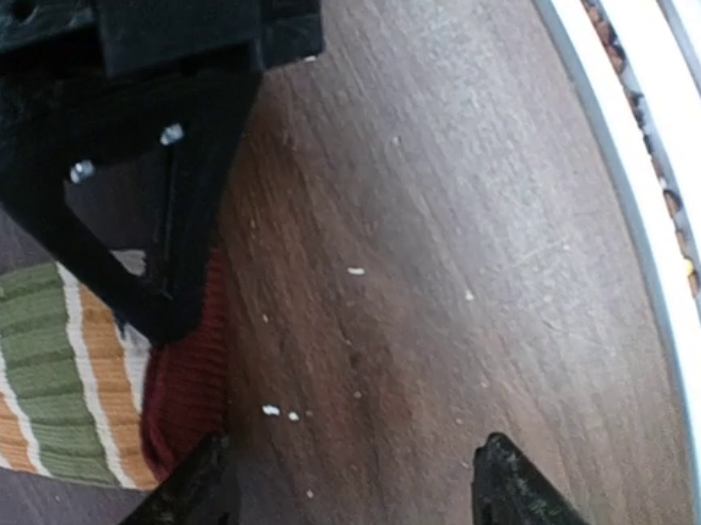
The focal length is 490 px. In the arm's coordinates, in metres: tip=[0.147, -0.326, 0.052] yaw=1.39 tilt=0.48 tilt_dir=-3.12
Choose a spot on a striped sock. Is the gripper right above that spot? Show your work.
Striped sock: at (10, 372)
Spot straight below the gripper: (371, 390)
Offset right in the picture: about -0.133 m
Offset up in the picture: about -0.008 m (measured in the arm's xy plane; from this camera angle, the point appears above the landing spot)
Picture right, in the arm's axes = (cos(yaw), sin(yaw)) = (cos(1.39), sin(1.39)) = (0.180, 0.984)
Picture up, in the arm's axes = (-sin(yaw), cos(yaw)) = (-0.984, 0.180)
Move = offset right * picture right + offset up * picture up = -0.133 * (0.180, 0.984) + (-0.008) * (-0.984, 0.180) = (-0.016, -0.132) m
Target = tip + move = (0.147, -0.326) + (-0.016, -0.132) = (0.131, -0.458) m
Length of the move = sqrt((-0.016)^2 + (-0.132)^2) = 0.133 m
Lined up (within 0.02 m)? 0.133 >= 0.02, so no
